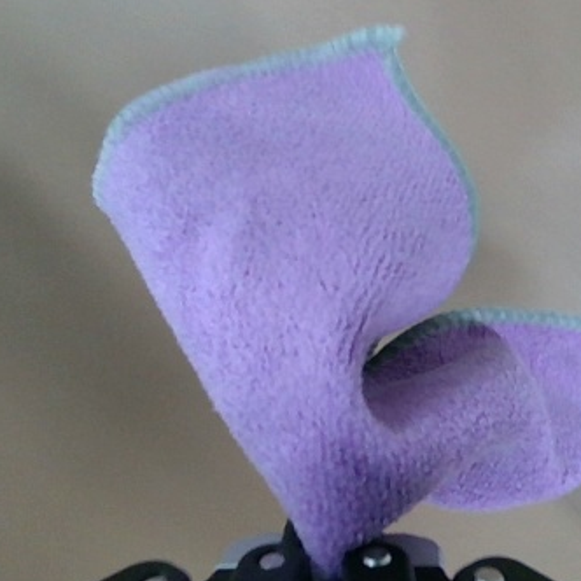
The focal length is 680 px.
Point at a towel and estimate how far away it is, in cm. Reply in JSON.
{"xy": [287, 200], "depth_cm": 15.4}
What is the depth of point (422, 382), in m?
0.153
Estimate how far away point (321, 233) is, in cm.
15.3
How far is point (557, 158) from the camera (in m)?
0.425
